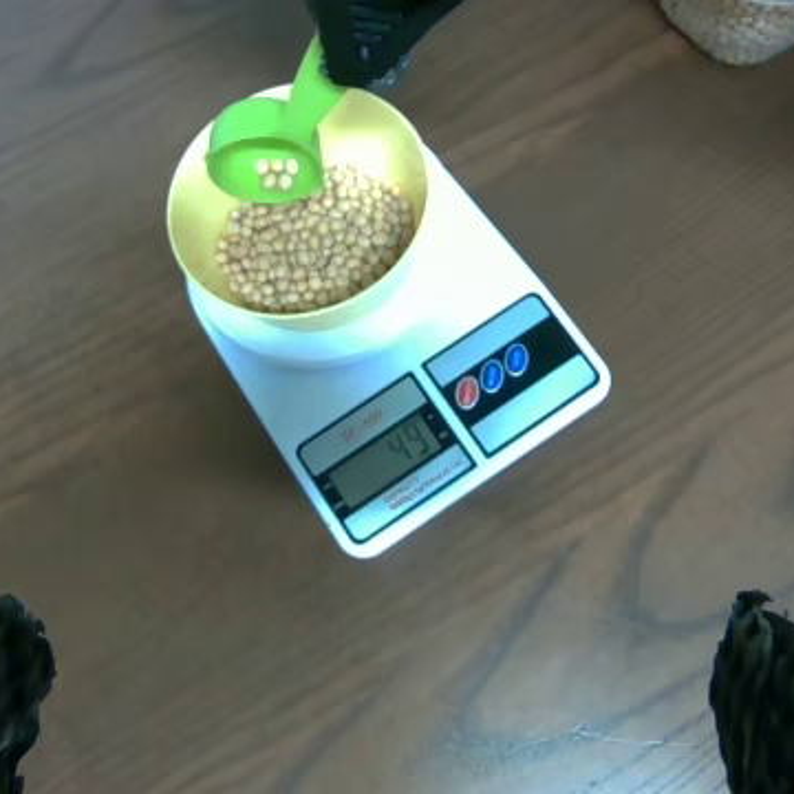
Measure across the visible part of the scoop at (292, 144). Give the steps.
True size: about 3.9 cm
Opposite edges: (255, 97), (321, 182)
Size in the image = sqrt((321 - 255)^2 + (182 - 97)^2) = 108 px
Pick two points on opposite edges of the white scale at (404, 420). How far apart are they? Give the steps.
True size: about 15.1 cm
Opposite edges: (268, 431), (527, 263)
Size in the image = sqrt((527 - 268)^2 + (431 - 263)^2) = 309 px
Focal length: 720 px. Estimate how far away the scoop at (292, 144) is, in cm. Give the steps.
Depth = focal length * true size / size in the image = 720 * 3.9 / 108 = 26.0 cm
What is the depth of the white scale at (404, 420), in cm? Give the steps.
Depth = focal length * true size / size in the image = 720 * 15.1 / 309 = 35.2 cm
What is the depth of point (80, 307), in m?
0.404
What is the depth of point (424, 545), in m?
0.339
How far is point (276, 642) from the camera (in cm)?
33.2
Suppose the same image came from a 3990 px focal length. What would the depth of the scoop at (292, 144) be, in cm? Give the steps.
Depth = focal length * true size / size in the image = 3990 * 3.9 / 108 = 144.1 cm
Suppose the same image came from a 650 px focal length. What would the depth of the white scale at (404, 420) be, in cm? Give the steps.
Depth = focal length * true size / size in the image = 650 * 15.1 / 309 = 31.8 cm
